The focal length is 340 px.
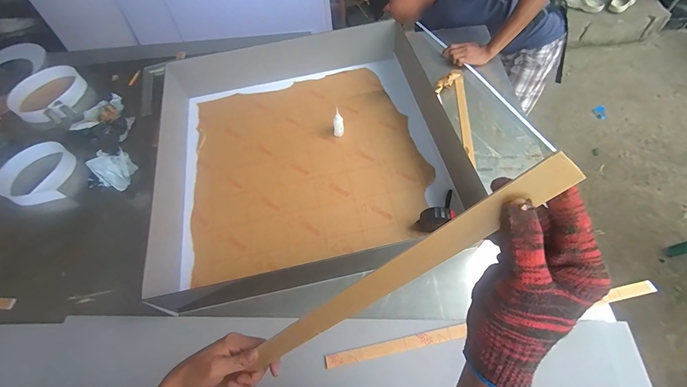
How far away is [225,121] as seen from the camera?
1118mm

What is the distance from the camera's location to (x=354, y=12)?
2.350m

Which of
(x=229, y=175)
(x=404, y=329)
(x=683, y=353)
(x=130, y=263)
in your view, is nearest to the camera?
(x=404, y=329)

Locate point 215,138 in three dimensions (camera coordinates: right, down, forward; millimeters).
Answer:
(-407, -174, 1078)

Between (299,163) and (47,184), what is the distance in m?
0.717

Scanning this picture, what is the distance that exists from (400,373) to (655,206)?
5.341 ft

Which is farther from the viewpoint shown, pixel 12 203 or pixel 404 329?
pixel 12 203

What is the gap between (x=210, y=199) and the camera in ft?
3.114

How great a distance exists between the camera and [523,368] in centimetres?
24.0

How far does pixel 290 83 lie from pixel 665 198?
1792mm

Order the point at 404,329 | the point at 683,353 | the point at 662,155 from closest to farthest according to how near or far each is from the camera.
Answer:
the point at 404,329 → the point at 683,353 → the point at 662,155

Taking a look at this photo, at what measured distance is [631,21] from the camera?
195.2cm

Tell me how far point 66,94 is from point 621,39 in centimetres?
280.3

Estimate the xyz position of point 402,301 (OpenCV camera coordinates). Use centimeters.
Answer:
(13.7, 24.9, 77.9)

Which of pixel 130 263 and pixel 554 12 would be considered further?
pixel 554 12

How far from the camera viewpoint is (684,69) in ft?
6.238

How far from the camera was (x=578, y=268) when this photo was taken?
0.739ft

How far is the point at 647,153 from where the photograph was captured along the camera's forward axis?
67.86 inches

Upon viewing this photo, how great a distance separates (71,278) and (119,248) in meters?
0.132

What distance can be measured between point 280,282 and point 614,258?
152.9 centimetres

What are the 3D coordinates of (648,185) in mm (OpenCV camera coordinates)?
(1463, -36, 1619)

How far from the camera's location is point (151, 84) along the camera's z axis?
117.9cm

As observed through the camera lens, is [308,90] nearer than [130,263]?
No
